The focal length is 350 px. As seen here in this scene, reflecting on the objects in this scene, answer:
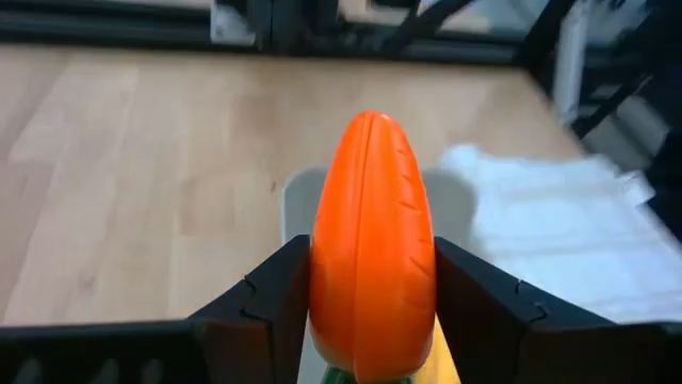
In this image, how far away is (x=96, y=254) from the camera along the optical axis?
9.79 inches

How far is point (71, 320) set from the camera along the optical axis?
8.75 inches

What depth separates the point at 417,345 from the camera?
88mm

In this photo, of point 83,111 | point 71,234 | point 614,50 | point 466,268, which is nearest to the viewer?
point 466,268

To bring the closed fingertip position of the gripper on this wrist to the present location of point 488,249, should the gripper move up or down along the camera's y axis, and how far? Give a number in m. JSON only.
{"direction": "down", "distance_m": 0.025}

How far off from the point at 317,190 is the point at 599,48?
1.951 feet

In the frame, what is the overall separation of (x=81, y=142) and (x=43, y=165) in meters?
0.034

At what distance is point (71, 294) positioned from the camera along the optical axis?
0.756ft

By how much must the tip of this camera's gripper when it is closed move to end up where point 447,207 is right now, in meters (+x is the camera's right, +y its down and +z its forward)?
(0.069, -0.010, 0.154)

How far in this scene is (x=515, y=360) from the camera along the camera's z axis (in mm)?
63

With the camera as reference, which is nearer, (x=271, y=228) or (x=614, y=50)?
(x=271, y=228)

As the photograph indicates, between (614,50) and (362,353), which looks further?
(614,50)

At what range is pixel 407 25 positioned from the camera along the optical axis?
0.422 m

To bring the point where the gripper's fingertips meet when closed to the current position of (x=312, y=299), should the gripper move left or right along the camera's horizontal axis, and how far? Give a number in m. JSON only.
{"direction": "left", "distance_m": 0.018}

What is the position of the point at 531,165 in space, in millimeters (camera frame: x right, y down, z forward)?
(210, -33, 385)

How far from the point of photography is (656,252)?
33.4cm

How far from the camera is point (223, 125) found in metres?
0.340

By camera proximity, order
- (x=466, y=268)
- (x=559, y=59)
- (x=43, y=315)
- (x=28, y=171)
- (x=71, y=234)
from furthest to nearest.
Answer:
(x=559, y=59) > (x=28, y=171) > (x=71, y=234) > (x=43, y=315) > (x=466, y=268)

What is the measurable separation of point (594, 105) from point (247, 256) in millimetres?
636

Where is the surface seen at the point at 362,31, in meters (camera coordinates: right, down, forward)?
(0.025, -0.212, 0.445)

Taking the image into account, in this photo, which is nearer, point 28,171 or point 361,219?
point 361,219

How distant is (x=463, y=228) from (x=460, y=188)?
1.23 inches

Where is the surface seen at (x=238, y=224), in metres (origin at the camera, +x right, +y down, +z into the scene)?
(-0.087, 0.024, 0.283)

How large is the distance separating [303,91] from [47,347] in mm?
381

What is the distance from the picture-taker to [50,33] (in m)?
0.347

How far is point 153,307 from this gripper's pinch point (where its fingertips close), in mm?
198

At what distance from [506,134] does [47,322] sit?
0.463 m
